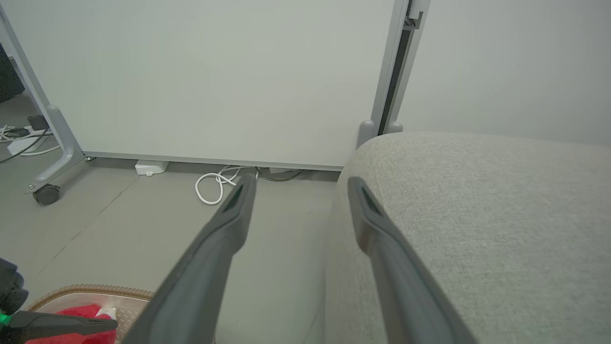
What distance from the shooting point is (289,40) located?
0.540 meters

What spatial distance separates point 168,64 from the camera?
1.933ft

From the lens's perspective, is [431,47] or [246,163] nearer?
[431,47]

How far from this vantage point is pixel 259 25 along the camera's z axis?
0.526 metres

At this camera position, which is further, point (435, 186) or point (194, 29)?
point (194, 29)

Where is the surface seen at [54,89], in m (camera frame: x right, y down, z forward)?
(-0.727, -0.241, 0.647)

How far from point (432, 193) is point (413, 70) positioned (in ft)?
1.458

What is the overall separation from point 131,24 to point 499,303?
2.612 feet

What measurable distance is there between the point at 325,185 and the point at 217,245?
720 mm

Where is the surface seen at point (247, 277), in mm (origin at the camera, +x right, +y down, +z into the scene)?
(-125, 239, 523)

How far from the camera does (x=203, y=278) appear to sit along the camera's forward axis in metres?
0.063

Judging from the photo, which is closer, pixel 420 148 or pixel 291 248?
pixel 420 148

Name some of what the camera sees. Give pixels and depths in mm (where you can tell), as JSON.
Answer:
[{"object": "white panel", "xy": [191, 81], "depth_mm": 612}, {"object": "cable coil", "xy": [215, 184]}]

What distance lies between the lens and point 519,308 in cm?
13.7

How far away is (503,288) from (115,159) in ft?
3.681

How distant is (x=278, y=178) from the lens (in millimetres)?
801

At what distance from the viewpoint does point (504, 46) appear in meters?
0.505

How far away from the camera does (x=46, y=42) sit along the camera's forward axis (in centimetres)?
57.0
